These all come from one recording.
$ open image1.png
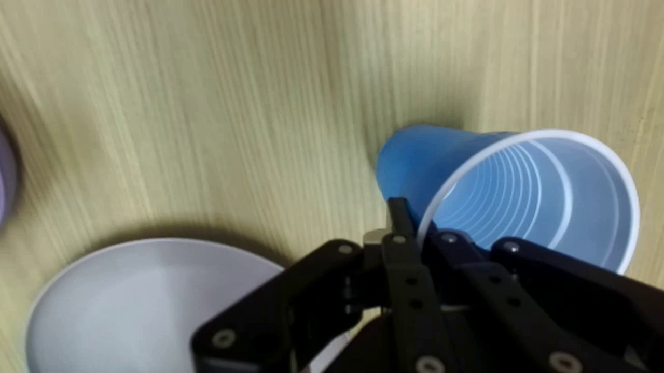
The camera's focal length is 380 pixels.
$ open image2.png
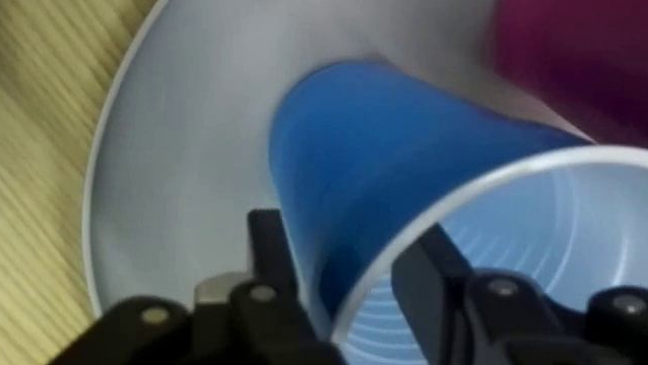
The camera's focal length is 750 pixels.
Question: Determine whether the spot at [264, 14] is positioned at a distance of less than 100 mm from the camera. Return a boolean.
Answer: False

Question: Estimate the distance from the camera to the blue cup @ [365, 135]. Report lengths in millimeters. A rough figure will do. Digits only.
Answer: 184

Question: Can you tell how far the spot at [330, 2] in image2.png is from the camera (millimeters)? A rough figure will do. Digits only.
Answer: 238

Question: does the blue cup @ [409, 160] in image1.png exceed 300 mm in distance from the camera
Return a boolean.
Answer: False

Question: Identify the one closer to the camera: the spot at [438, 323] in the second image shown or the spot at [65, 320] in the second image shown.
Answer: spot at [438, 323] in the second image shown

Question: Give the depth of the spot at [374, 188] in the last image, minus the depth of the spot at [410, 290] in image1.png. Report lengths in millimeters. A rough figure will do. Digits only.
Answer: 67

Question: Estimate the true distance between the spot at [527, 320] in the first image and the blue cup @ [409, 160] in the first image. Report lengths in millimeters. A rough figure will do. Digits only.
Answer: 109

